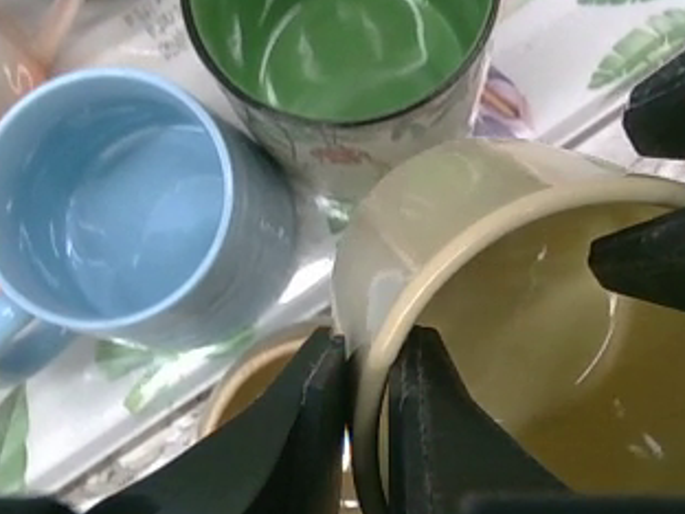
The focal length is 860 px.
Camera distance of pixel 677,367? Reply in plain English.
0.174 metres or so.
From where this photo was taken, how far away is pixel 657,326? Reply in plain English.
0.182 metres or so.
Give me the range from the camera to pixel 565,396. Reply in plain English.
Roughly 0.190 metres from the viewpoint.
From the camera's point of view, which is nearer: pixel 95,154 or pixel 596,372? Reply in plain English.
Pixel 596,372 sits closer.
What's the camera depth reading for pixel 249,365? Reply in plain English.
That's 0.279 metres.
